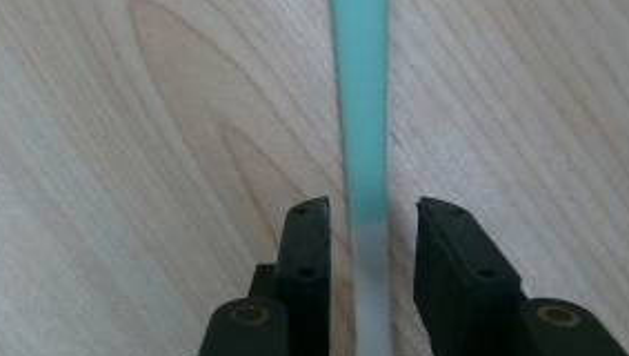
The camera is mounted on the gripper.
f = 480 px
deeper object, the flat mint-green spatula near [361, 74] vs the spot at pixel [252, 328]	flat mint-green spatula near [361, 74]
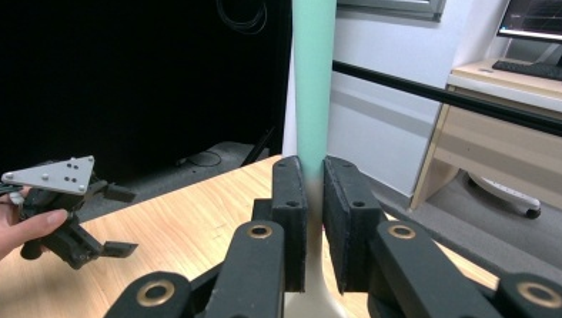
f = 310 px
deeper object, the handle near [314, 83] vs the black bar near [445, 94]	black bar
